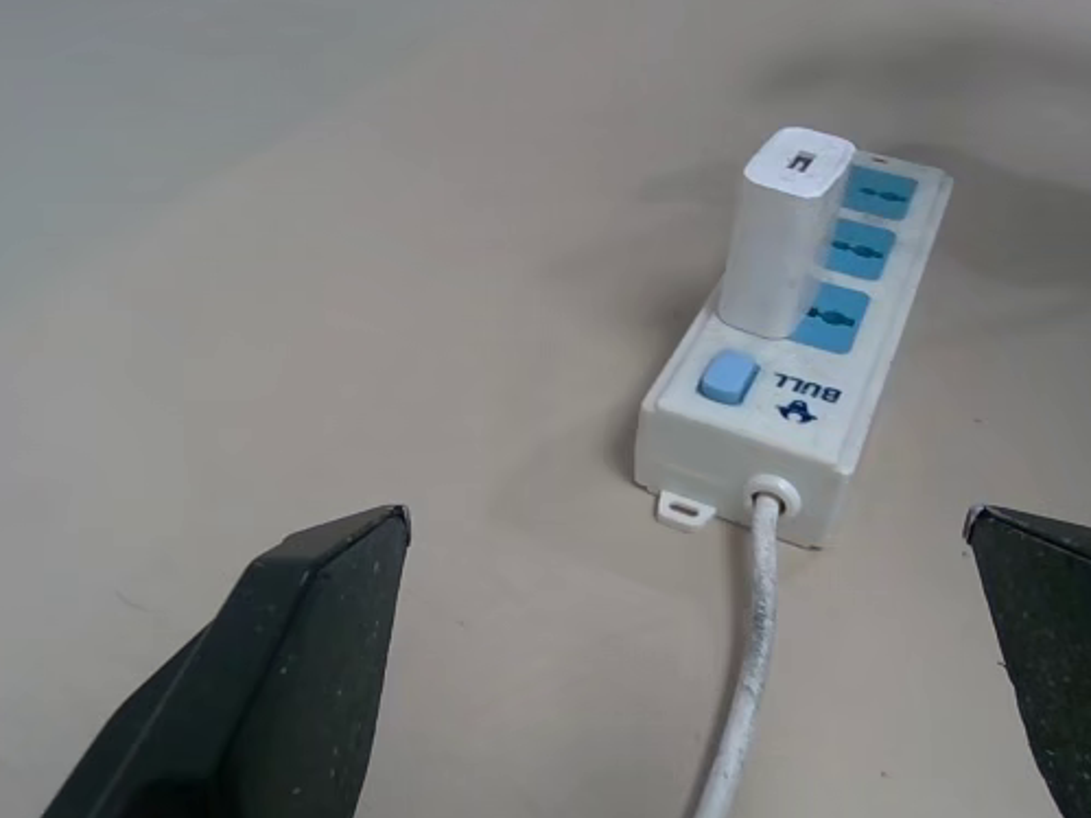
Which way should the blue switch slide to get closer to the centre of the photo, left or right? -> Left
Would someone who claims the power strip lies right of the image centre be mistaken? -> No
